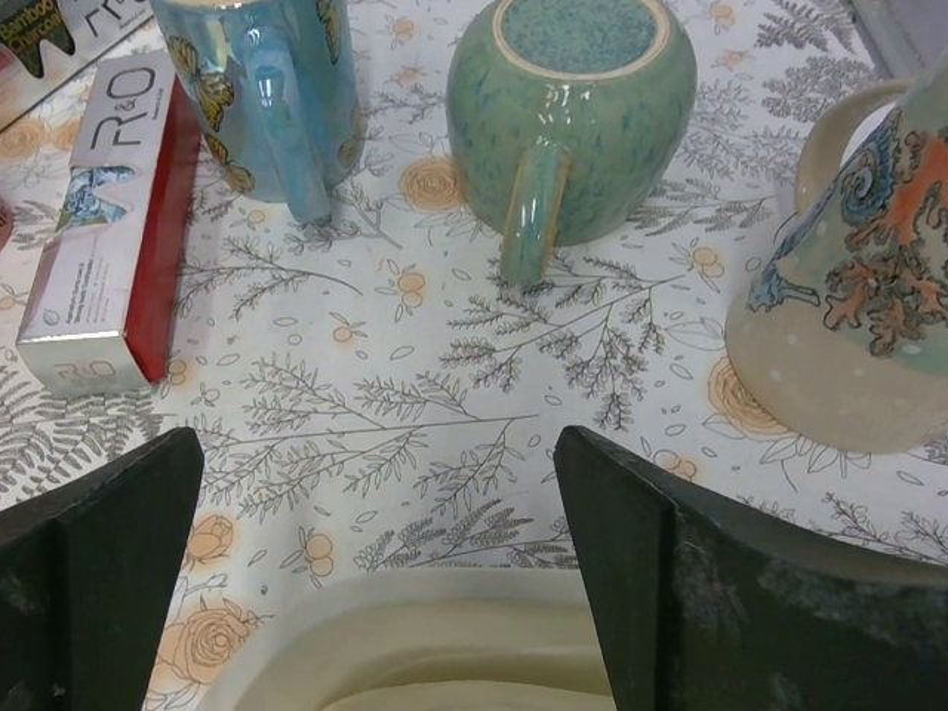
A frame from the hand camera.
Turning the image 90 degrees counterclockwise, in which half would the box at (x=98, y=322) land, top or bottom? bottom
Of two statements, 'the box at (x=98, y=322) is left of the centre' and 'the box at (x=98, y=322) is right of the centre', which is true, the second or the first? the first
